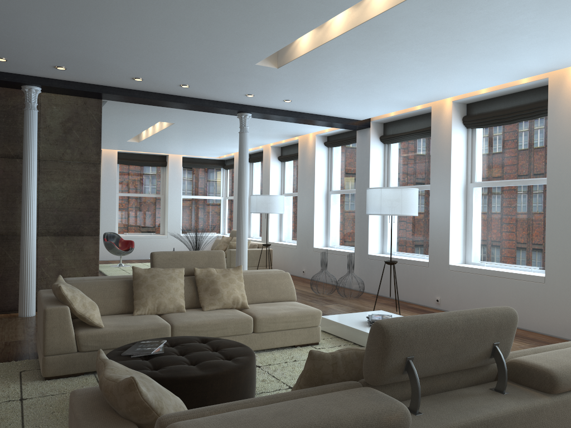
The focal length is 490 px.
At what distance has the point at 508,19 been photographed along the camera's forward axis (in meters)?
4.11

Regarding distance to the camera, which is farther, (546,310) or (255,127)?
(255,127)

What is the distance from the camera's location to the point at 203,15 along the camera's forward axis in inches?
163

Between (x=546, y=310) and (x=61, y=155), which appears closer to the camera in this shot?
(x=546, y=310)

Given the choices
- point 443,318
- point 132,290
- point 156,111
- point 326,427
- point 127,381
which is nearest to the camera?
point 326,427

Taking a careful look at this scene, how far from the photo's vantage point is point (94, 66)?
18.6ft

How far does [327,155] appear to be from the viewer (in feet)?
33.9

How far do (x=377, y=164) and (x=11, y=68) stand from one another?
570cm

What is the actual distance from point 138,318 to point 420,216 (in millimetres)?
5098

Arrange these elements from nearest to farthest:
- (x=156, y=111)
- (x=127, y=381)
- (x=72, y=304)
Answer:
(x=127, y=381), (x=72, y=304), (x=156, y=111)

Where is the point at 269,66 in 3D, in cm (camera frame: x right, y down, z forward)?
(-18, -166, 555)

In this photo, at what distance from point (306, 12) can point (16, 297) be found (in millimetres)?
5151

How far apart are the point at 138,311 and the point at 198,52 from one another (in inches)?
104

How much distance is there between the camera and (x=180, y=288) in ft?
15.8

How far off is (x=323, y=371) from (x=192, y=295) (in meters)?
3.20

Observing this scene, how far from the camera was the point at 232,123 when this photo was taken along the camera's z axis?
9118 millimetres

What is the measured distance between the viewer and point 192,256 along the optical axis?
513cm

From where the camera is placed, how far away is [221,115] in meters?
8.31

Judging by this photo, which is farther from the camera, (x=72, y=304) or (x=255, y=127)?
(x=255, y=127)

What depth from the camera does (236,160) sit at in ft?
45.3

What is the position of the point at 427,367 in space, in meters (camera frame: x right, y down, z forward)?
(0.58, 0.62, 2.00)

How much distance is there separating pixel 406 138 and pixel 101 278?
17.9 feet

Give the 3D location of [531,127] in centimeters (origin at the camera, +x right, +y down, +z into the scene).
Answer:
(316, -112, 636)
